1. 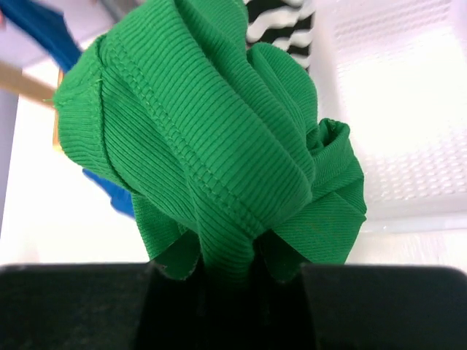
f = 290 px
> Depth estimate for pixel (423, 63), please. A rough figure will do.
About 18 inches
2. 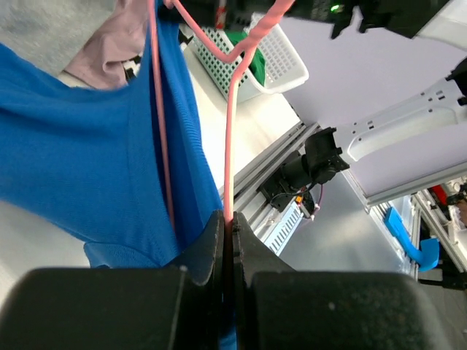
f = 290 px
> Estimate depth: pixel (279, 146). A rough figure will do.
About 27 inches
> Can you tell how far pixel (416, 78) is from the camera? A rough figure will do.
About 27 inches
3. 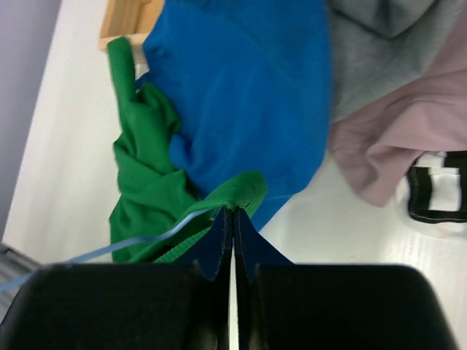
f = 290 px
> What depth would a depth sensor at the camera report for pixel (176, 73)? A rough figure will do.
About 14 inches
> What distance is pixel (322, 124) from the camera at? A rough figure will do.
About 8 inches
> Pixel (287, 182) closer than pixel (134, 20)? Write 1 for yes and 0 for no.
1
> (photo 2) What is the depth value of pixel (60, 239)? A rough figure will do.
About 12 inches
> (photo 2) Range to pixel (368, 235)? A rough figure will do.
About 31 inches
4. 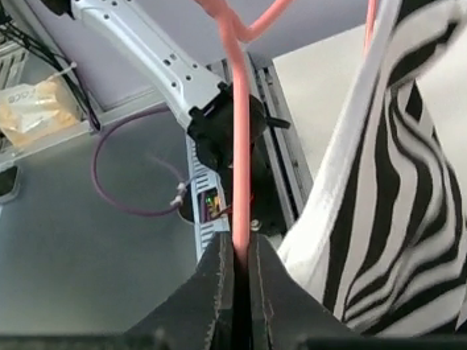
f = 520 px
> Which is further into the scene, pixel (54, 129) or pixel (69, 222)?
Pixel (54, 129)
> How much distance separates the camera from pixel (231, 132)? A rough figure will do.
About 23 inches
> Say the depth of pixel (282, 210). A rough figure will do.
About 26 inches
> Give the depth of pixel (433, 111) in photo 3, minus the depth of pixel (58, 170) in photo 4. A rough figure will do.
-26 inches
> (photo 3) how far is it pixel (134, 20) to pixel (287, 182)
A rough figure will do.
About 14 inches
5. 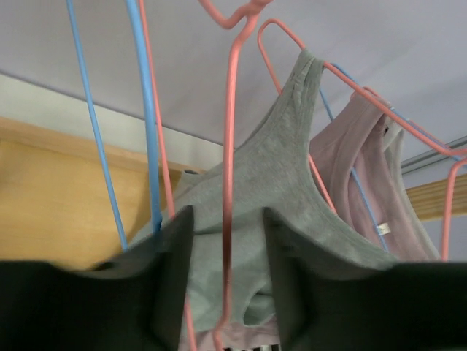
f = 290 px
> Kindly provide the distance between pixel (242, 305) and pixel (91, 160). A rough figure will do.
About 15 inches
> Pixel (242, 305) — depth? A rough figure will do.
About 16 inches
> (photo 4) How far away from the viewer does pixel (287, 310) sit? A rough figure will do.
About 3 inches
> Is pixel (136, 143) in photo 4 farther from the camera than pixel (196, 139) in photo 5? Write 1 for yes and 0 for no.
1
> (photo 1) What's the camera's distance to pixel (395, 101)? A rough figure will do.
About 18 inches
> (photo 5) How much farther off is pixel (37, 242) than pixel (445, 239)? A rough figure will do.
About 8 inches
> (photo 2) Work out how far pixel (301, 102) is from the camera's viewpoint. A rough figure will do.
About 34 inches
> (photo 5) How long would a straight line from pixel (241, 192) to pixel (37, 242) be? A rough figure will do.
About 13 inches
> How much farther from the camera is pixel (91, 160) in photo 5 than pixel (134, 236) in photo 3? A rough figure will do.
6 inches
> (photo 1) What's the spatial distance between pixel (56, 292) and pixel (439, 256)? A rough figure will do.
About 19 inches
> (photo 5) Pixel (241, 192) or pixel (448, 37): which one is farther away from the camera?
Pixel (448, 37)
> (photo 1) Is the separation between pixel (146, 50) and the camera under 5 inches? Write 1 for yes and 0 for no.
1
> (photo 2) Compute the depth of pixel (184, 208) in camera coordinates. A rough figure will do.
About 7 inches
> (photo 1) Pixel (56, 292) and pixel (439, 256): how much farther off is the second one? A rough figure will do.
About 14 inches
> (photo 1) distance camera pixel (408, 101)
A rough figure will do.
About 18 inches
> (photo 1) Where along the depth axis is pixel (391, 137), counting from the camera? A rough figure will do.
About 18 inches
